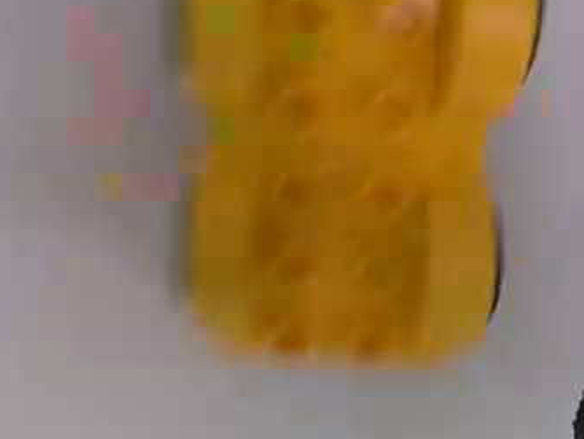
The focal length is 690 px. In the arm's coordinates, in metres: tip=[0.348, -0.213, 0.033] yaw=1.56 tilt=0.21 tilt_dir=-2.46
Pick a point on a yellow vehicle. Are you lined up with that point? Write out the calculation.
Yellow vehicle: pixel (340, 128)
Spot straight below the gripper: (276, 289)
Offset right in the picture ≈ 0.011 m
Offset up in the picture ≈ 0.030 m
Picture right, in the arm's axes = (cos(yaw), sin(yaw)) = (cos(1.56), sin(1.56)) = (0.011, 1.000)
Picture up, in the arm's axes = (-sin(yaw), cos(yaw)) = (-1.000, 0.011)
Move = offset right · picture right + offset up · picture up = 0.011 · (0.011, 1.000) + 0.030 · (-1.000, 0.011) = (-0.030, 0.011) m
Goal = tip + move = (0.348, -0.213) + (-0.030, 0.011) = (0.318, -0.202) m
Length of the move = √((-0.030)² + 0.011²) = 0.032 m
Lined up (within 0.02 m)? 0.032 ≥ 0.02, so no
